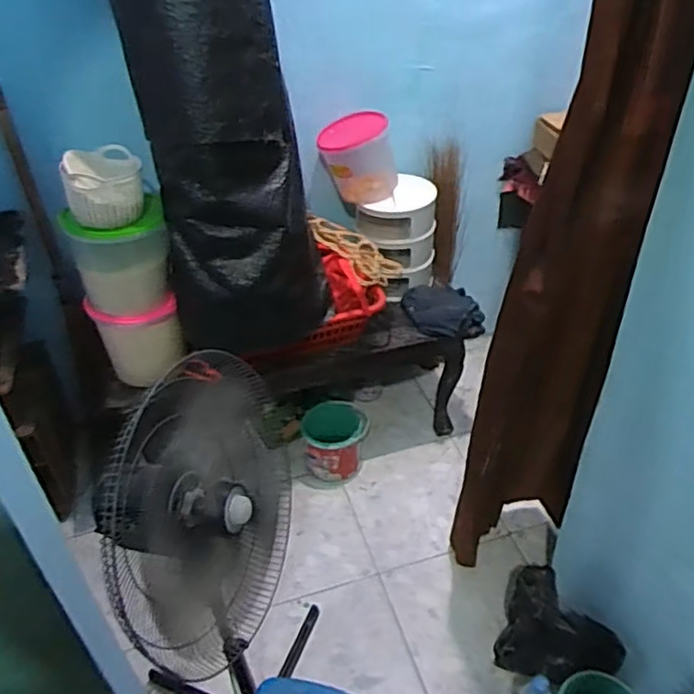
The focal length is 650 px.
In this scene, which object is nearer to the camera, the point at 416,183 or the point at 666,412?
the point at 666,412

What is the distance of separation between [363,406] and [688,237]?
137.8cm

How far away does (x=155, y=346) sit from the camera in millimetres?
1691

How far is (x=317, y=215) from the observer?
77.85 inches

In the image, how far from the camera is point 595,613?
1.445 metres

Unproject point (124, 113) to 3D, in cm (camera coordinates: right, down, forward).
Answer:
(-58.0, -61.1, 170.6)

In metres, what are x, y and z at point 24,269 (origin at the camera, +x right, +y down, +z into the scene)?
(-0.785, -0.188, 1.590)

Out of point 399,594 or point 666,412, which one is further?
point 399,594

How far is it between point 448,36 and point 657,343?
1.162 metres

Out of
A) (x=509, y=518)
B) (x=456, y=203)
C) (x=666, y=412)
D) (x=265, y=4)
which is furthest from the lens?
(x=456, y=203)

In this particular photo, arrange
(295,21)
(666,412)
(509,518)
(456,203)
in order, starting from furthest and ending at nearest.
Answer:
(456,203), (509,518), (295,21), (666,412)

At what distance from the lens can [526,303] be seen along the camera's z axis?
3.850 feet

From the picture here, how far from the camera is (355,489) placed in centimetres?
195.3

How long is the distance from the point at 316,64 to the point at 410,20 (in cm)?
29.2

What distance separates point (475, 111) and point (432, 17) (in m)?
0.324

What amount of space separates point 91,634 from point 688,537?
1.072 meters

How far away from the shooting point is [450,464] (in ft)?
6.779

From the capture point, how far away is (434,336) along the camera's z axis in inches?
73.64

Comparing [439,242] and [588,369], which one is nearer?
[588,369]

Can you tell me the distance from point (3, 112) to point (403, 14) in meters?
1.046

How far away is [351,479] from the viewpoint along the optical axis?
197.3cm

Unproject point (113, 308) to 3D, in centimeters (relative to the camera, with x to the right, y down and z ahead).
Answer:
(-56.0, -9.3, 156.5)

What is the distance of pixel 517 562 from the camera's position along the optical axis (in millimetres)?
1754
